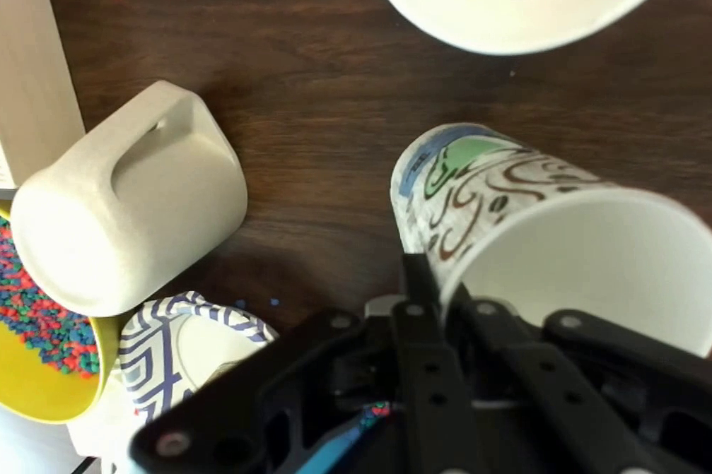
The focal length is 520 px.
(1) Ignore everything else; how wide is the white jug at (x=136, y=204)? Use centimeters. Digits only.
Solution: 8.1
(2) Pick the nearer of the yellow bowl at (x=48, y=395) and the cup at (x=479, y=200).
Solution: cup
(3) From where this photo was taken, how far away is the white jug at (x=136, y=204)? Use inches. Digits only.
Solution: 9.6
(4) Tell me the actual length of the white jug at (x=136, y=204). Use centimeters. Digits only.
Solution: 12.3
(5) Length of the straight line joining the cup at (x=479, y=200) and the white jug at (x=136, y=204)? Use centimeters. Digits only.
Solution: 16.4
